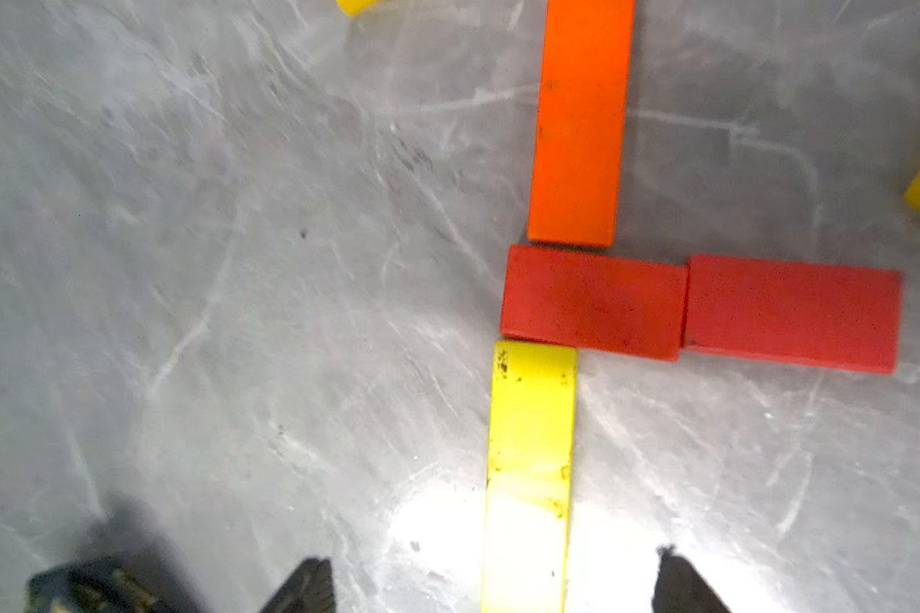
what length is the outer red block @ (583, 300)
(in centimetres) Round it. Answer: Looks like 6 cm.
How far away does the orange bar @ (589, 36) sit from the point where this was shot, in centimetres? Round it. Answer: The camera is 18 cm from the orange bar @ (589, 36).
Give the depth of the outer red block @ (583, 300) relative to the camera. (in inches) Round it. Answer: Somewhere near 7 in.
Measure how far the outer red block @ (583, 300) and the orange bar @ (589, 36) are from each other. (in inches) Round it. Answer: I'd say 3 in.
